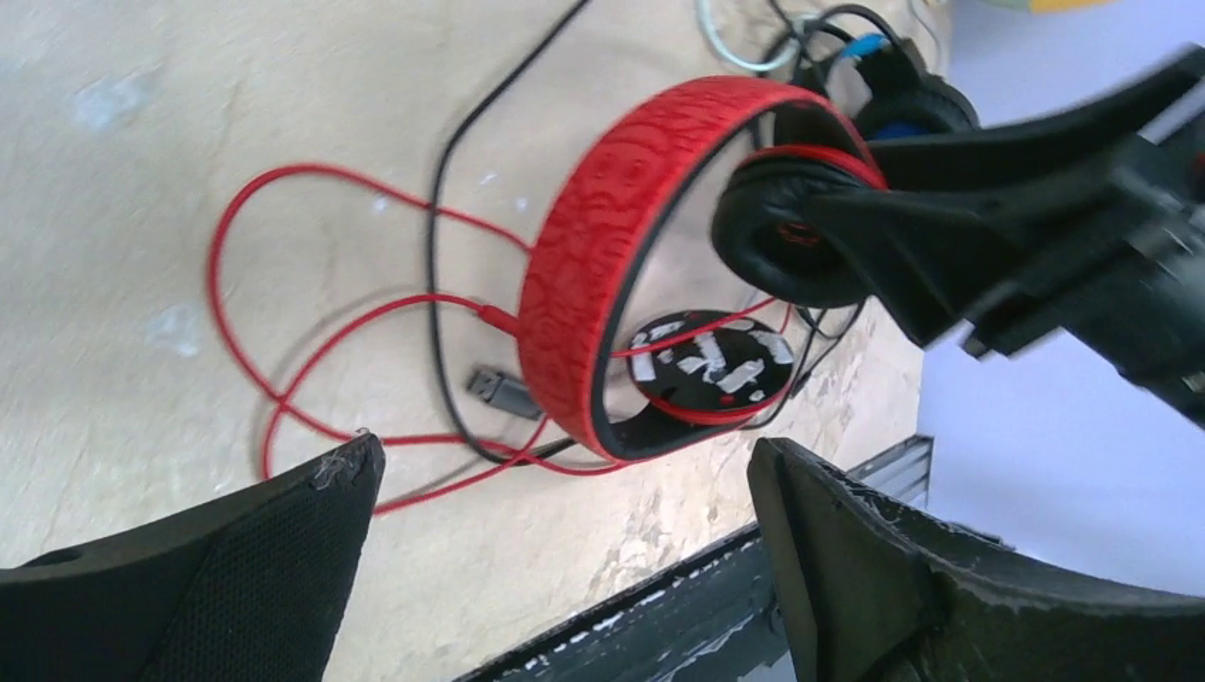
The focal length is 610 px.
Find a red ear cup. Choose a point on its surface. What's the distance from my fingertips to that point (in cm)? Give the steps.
Where the fingertips would meet: pixel (579, 450), depth ≈ 14.8 cm
Red ear cup: pixel (772, 247), depth ≈ 29.3 cm
Ahead = object depth - fingertip depth = 29.3 - 14.8 = 14.5 cm
Right of the fingertips ≈ 8.5 cm
Down from the fingertips ≈ -7.2 cm
Distance = sqrt(ahead^2 + right^2 + down^2) = sqrt(14.5^2 + 8.5^2 + (-7.2)^2) = 18.3 cm
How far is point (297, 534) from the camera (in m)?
0.10
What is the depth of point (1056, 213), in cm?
19.4
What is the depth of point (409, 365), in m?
0.26
